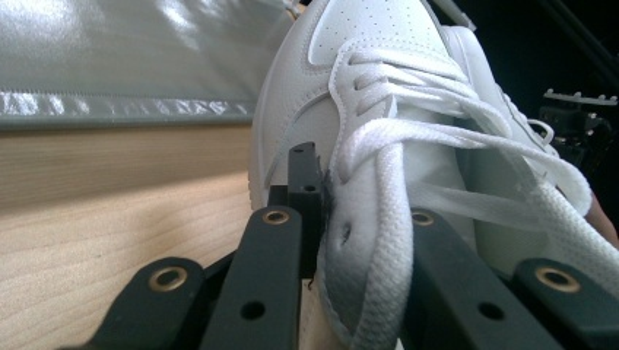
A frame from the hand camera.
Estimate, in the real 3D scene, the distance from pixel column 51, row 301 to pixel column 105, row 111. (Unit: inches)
5.1 inches.

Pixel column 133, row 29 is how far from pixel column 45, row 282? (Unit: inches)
9.0 inches.

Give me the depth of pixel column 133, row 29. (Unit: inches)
11.4 inches.

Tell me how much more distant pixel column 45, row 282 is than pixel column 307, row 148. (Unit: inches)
2.1 inches.

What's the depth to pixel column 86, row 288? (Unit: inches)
6.6 inches.

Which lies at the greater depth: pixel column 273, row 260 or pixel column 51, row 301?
Pixel column 51, row 301.

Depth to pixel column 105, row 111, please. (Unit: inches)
8.9 inches.

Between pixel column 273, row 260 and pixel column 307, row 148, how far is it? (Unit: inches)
2.0 inches.

